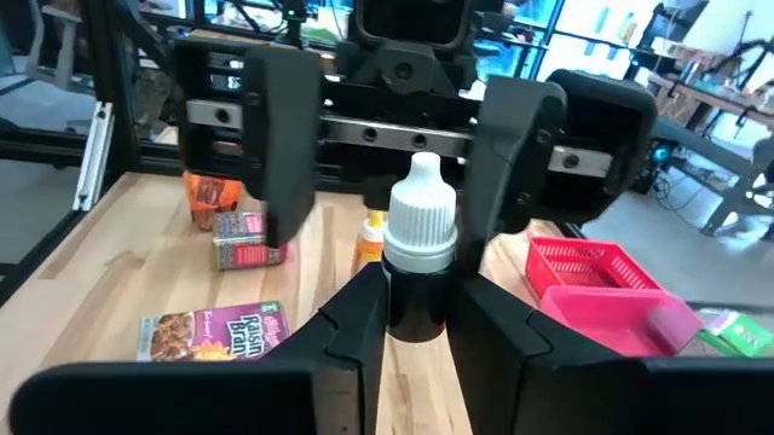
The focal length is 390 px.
From the lens, the white cap at (420,230) is about 8.3 cm away.
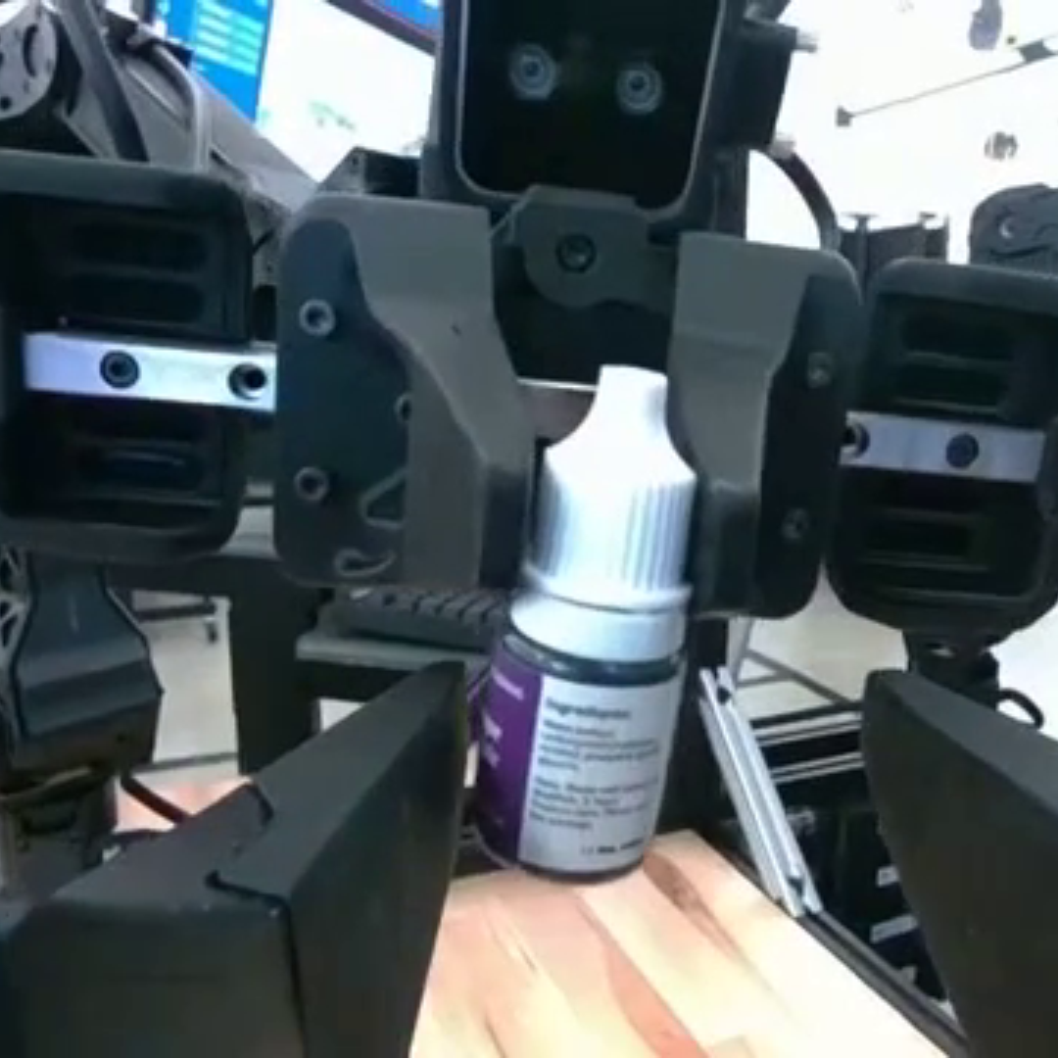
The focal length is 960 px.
From the lens, the white cap at (615,474) is about 8.3 cm away.
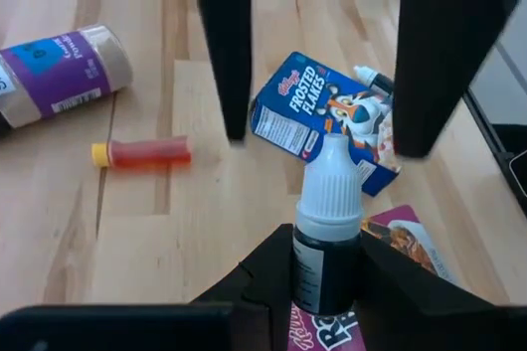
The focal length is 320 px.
From the lens, the white-capped bottle at (330,205) is about 7.8 cm away.
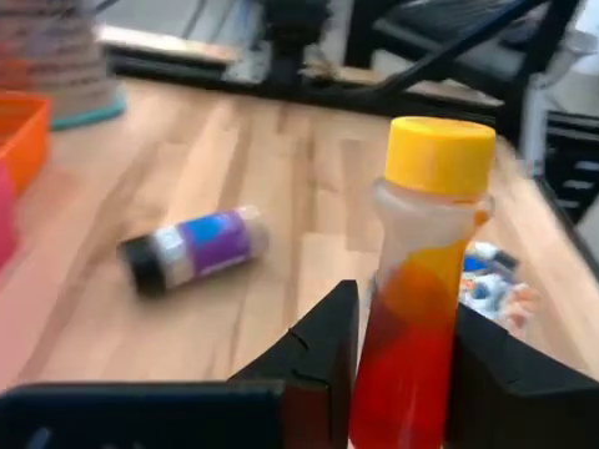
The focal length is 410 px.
From the lens, the small bottle at (191,248) is about 30.8 cm away.
